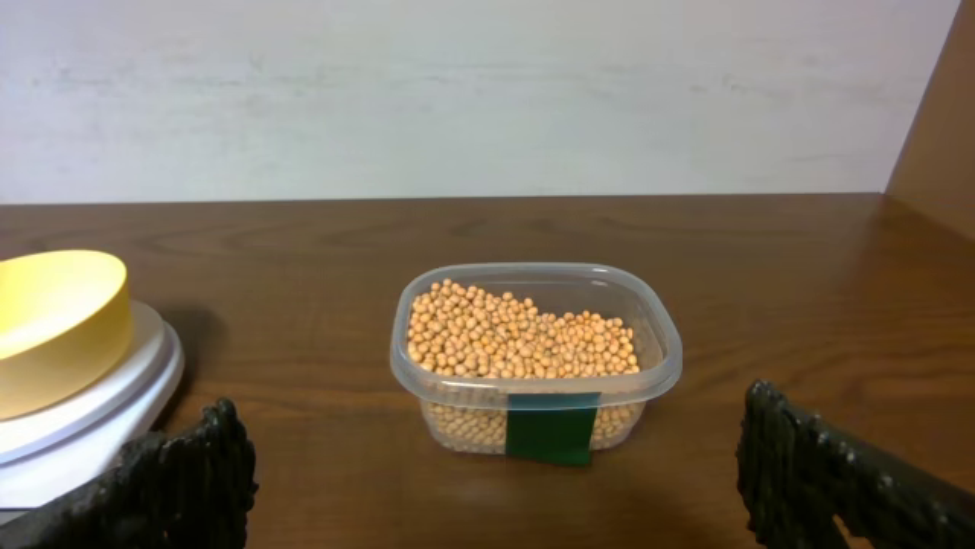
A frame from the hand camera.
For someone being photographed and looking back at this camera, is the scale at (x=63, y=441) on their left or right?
right

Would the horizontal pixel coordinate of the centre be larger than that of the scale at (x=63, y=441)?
yes

